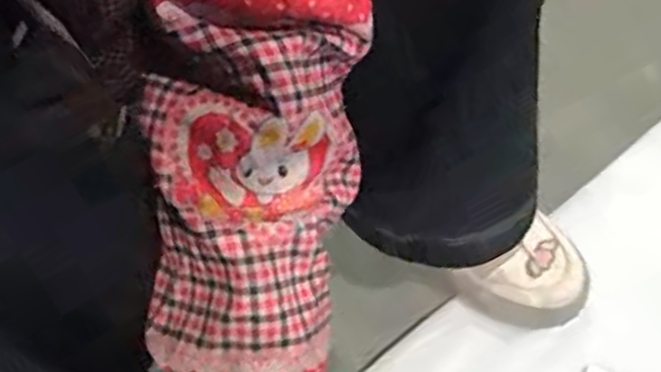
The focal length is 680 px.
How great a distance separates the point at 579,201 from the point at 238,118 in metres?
0.468

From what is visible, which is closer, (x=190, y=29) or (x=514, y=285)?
(x=190, y=29)

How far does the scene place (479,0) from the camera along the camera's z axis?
0.383 metres

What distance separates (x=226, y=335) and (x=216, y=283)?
24 mm

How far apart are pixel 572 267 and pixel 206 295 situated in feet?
1.204

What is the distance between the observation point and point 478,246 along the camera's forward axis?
536 mm

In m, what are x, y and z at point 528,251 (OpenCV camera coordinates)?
(0.169, 0.056, 0.571)

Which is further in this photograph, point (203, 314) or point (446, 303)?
point (446, 303)

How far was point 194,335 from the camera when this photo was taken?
0.315m

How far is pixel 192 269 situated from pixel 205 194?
1.44 inches

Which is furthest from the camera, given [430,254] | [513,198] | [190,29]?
[430,254]

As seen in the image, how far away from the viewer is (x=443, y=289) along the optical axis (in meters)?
0.603

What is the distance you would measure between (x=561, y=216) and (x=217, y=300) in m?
0.448

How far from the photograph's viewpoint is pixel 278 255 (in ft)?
1.031

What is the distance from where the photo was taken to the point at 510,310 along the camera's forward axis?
593 millimetres

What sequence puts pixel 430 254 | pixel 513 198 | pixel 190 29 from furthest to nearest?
pixel 430 254, pixel 513 198, pixel 190 29

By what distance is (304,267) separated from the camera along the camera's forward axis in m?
0.325

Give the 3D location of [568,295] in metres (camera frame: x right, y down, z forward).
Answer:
(0.201, 0.093, 0.566)

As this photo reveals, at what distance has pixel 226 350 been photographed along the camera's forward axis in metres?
0.308

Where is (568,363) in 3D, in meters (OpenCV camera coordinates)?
(0.203, 0.152, 0.571)

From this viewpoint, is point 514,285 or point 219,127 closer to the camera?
point 219,127

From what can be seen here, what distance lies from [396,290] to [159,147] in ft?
1.143

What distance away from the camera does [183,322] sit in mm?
321
